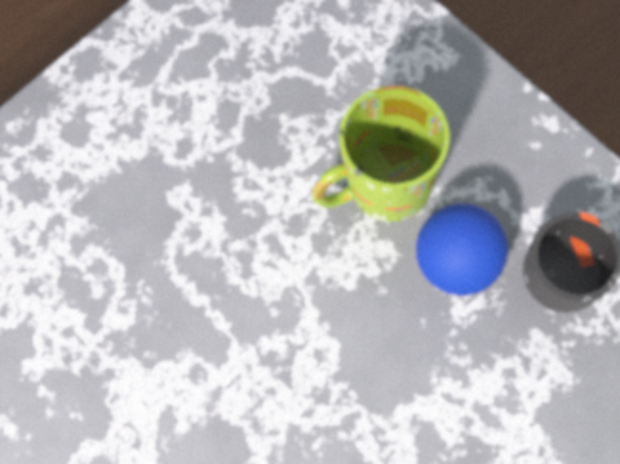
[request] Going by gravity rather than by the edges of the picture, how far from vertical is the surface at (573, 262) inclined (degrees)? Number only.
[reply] 90
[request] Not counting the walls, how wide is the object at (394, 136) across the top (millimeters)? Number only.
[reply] 69
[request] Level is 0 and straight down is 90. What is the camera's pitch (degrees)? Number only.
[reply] 74
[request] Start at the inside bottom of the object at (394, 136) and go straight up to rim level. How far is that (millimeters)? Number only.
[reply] 92
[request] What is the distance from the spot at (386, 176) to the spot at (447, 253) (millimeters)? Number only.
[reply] 104
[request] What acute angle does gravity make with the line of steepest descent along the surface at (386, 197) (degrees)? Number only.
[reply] 3
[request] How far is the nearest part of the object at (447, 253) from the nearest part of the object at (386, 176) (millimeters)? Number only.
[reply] 13
